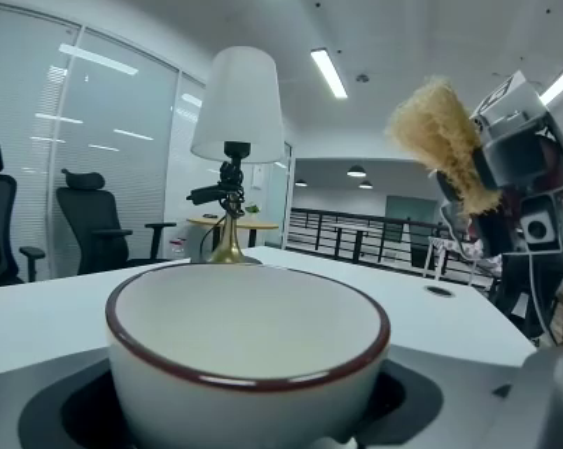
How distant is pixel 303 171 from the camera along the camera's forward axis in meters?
5.529

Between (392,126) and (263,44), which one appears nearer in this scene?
(392,126)

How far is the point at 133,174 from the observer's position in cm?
163.9

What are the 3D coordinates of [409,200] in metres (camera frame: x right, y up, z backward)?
(3.008, 0.574, -4.780)

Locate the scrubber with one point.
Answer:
(439, 140)

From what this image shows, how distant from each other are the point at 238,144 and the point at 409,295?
15.73 inches

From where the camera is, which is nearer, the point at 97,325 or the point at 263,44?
the point at 97,325

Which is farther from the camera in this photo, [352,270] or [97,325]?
[352,270]

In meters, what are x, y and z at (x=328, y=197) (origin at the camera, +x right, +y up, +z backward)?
(1.194, 0.675, -5.437)

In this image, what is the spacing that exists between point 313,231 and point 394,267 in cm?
195.4

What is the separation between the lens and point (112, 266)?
1095 mm

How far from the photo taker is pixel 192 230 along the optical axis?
2327 millimetres

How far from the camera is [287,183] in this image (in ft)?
15.348

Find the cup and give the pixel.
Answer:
(247, 358)

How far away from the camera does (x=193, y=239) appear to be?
236.5 centimetres

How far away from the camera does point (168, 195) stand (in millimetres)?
2011

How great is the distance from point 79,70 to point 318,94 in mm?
4109

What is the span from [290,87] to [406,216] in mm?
3773

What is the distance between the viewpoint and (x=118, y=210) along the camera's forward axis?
154.2 cm
